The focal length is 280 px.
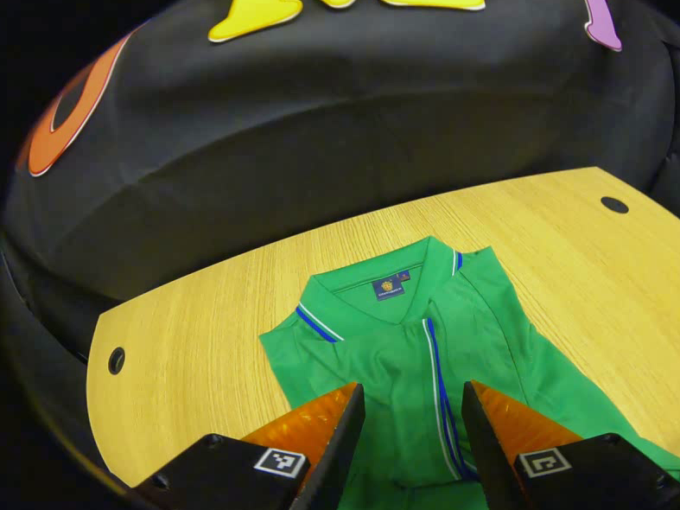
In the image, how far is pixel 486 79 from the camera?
26.0 cm

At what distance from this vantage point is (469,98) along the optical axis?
11.05 inches

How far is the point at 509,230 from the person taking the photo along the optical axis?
11.31 inches

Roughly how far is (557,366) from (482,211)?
0.25 meters

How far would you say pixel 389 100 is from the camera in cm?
28.3

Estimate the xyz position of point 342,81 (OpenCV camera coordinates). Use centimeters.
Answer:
(-1.5, -22.3, 26.0)

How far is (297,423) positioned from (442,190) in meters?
0.38

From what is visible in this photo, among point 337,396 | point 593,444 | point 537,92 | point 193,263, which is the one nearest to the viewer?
point 593,444

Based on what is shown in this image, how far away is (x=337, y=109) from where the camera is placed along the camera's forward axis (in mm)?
285

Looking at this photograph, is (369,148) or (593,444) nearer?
(593,444)

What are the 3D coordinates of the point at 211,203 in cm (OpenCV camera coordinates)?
(-17.6, -7.9, 33.8)

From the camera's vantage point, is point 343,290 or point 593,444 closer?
point 593,444

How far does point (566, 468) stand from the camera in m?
0.03

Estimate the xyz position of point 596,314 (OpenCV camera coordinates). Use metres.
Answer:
(0.227, 0.058, 0.164)

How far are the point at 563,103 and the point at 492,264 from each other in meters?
0.32

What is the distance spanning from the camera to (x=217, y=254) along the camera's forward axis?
1.293ft

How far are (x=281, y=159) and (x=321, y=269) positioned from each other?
161mm

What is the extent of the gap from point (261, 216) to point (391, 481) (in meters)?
0.36

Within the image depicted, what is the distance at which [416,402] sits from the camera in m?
0.17

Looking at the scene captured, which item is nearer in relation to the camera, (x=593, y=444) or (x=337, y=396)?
(x=593, y=444)

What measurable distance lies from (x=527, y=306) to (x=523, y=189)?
240 mm

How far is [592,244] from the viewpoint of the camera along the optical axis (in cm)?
22.5

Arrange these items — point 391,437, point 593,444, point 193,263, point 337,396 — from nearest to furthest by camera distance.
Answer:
point 593,444 < point 337,396 < point 391,437 < point 193,263
